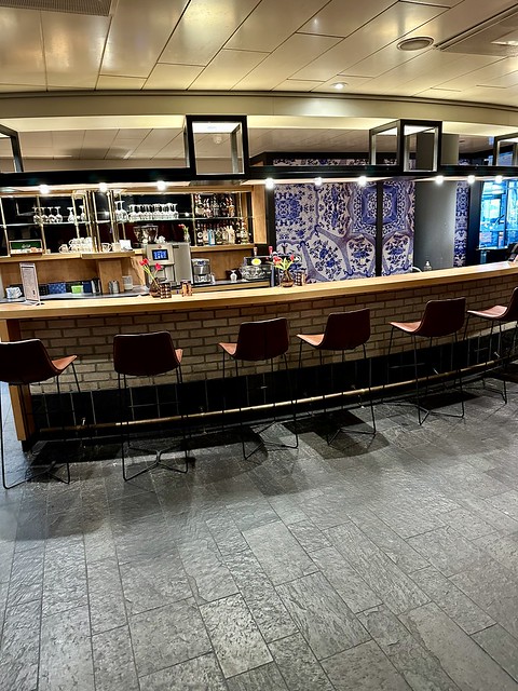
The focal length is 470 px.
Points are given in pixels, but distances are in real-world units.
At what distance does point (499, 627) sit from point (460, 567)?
14.5 inches

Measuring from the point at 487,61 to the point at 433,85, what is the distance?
0.75 meters

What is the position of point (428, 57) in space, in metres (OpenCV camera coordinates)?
(1.31, -2.22, 3.63)

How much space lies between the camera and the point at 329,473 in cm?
339

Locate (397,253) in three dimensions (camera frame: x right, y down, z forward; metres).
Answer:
(2.53, -1.68, 8.59)

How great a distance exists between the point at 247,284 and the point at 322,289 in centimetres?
347

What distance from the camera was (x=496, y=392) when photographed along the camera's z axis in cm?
479

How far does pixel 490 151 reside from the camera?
9039 mm

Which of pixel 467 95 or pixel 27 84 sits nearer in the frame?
pixel 27 84

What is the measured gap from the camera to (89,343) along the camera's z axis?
3992mm

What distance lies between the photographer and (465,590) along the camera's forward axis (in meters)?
2.25

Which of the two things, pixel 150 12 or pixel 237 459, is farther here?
pixel 237 459

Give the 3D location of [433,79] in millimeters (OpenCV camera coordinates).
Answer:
(1573, -2401, 4250)

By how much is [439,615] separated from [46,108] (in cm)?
450

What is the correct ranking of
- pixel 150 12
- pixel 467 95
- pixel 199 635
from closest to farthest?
1. pixel 199 635
2. pixel 150 12
3. pixel 467 95

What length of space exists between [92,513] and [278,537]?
1237 mm

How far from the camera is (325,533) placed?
8.89 ft

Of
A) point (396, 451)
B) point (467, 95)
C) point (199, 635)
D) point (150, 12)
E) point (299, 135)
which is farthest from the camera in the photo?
point (299, 135)

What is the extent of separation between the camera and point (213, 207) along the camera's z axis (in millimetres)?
8164

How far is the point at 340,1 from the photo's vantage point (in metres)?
2.66

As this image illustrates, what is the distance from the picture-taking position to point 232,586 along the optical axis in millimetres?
2340

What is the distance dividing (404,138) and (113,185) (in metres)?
2.87
